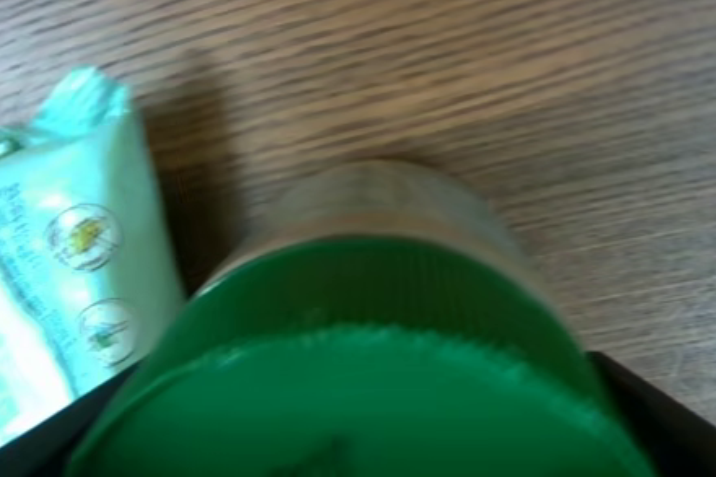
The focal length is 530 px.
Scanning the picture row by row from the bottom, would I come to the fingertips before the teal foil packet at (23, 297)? yes
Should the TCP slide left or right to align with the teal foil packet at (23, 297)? left
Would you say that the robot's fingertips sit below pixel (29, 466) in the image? no
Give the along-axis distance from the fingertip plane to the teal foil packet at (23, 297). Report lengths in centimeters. 1.4cm
